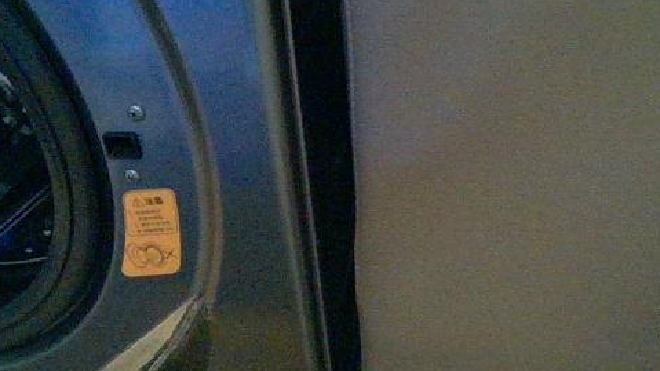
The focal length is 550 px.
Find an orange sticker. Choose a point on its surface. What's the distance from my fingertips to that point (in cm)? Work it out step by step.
Where the fingertips would meet: pixel (423, 302), depth ≈ 10.0 cm
Orange sticker: pixel (152, 232), depth ≈ 31.5 cm
Ahead = object depth - fingertip depth = 31.5 - 10.0 = 21.5 cm
Right of the fingertips ≈ -13.9 cm
Down from the fingertips ≈ 0.8 cm
Straight-line distance = √(ahead² + right² + down²) = √(21.5² + (-13.9)² + 0.8²) = 25.6 cm
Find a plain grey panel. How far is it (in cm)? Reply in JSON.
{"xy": [572, 188], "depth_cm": 29.8}
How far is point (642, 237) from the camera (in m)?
0.312
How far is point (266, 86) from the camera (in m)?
0.259
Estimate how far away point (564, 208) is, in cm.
30.5
